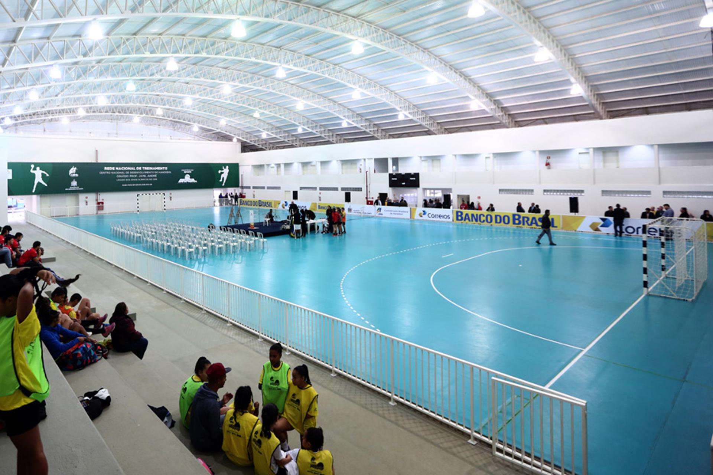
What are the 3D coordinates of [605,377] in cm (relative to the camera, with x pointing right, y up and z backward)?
(429, -242, -759)

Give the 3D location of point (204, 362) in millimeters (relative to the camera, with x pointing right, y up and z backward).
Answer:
(-1877, -1547, -5434)

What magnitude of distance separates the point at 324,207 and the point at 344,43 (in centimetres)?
1914

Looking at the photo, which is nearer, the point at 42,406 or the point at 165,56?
the point at 42,406

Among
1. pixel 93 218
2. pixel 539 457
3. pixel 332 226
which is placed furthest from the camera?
pixel 93 218

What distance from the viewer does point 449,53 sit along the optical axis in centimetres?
2806

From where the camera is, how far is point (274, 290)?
13.9 metres

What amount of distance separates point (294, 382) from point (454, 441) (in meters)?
2.15

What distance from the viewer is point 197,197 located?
56031mm

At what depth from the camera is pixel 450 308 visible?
11.7 m

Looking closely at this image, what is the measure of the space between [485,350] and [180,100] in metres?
43.4

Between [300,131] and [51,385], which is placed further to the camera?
[300,131]

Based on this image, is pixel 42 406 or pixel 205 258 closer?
pixel 42 406

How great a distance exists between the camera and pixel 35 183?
43.2m

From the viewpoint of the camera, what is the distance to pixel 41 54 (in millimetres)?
25344

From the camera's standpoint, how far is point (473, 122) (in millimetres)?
39406

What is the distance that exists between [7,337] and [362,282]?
39.1 ft

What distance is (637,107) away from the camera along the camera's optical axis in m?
30.9

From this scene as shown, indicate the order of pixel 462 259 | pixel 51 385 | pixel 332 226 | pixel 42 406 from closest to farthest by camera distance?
pixel 42 406
pixel 51 385
pixel 462 259
pixel 332 226

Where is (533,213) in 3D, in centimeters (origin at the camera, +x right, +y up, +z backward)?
(1146, 158, -2858)

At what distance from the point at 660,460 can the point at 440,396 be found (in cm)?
291

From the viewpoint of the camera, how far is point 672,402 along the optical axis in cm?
669

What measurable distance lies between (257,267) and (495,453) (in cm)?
1382
